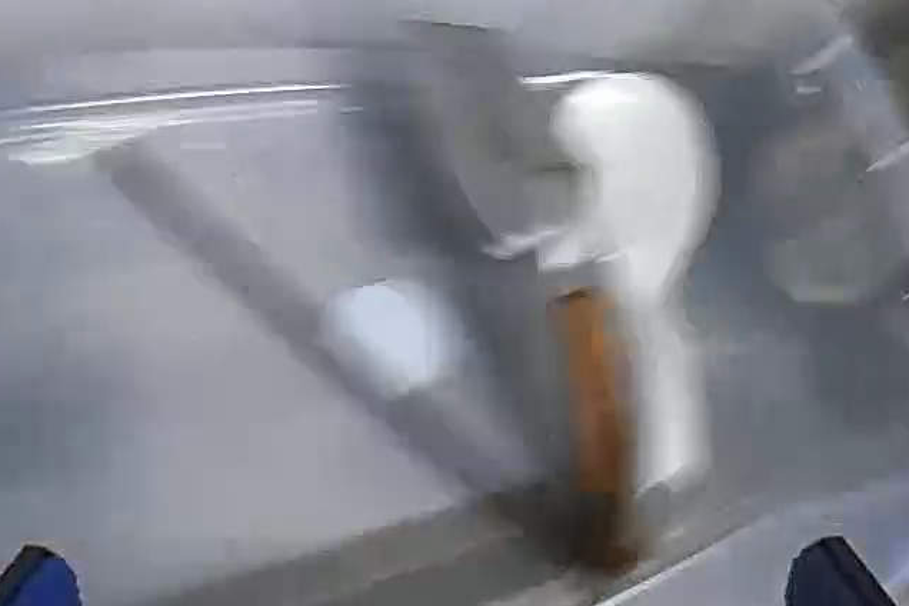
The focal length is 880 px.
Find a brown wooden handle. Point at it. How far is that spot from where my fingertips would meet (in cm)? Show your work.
Where the fingertips would meet: at (426, 544), depth ~ 13.1 cm
Brown wooden handle: at (586, 319), depth ~ 34.2 cm
Forward = object depth - fingertip depth = 34.2 - 13.1 = 21.1 cm
Right of the fingertips ~ 6.2 cm
Down from the fingertips ~ -3.3 cm
Distance = sqrt(forward**2 + right**2 + down**2) = sqrt(21.1**2 + 6.2**2 + (-3.3)**2) = 22.2 cm
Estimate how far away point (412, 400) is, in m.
0.335
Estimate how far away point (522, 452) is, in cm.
34.8
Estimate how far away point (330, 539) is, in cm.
29.9
